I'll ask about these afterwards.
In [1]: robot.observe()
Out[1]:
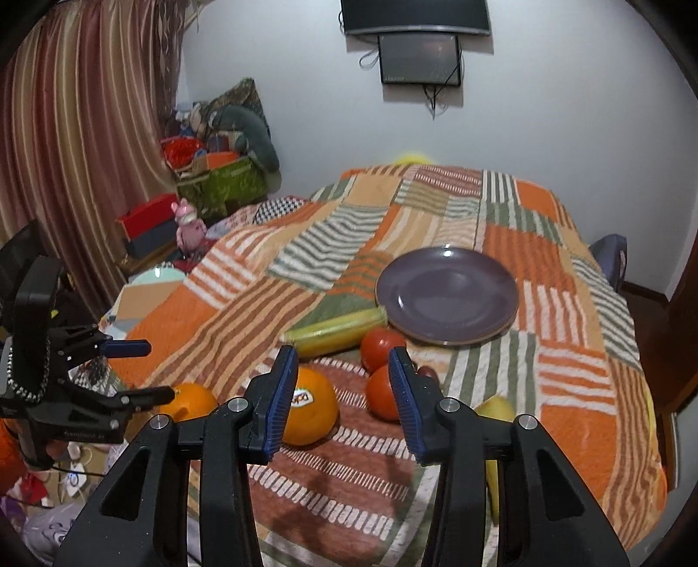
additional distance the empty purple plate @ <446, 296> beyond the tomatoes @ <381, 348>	9 cm
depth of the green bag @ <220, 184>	134 cm
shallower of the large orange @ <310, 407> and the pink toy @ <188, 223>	The large orange
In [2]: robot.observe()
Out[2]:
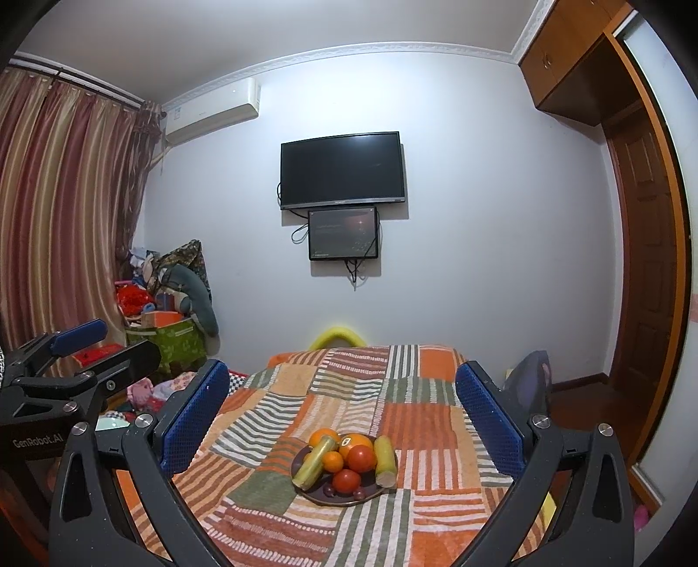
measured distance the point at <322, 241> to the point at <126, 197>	164 cm
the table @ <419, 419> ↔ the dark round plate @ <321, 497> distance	31 cm
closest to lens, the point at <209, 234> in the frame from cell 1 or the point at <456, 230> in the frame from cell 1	The point at <456, 230> in the frame from cell 1
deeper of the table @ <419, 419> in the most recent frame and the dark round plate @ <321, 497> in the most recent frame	The table
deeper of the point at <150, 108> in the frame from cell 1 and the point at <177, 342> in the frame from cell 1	The point at <150, 108> in the frame from cell 1
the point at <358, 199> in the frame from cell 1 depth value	62 cm
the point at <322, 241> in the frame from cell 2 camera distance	150 cm
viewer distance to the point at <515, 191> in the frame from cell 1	58 cm
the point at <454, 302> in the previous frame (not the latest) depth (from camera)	33 cm
